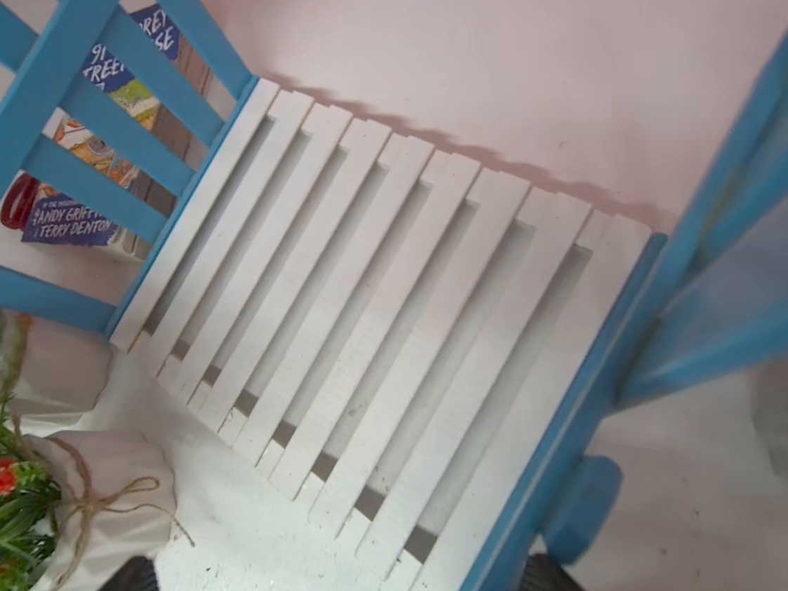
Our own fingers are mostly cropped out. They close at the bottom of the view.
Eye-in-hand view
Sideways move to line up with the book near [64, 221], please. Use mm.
Roughly 222 millimeters left.
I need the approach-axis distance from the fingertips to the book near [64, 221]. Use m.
0.298 meters along the approach axis.
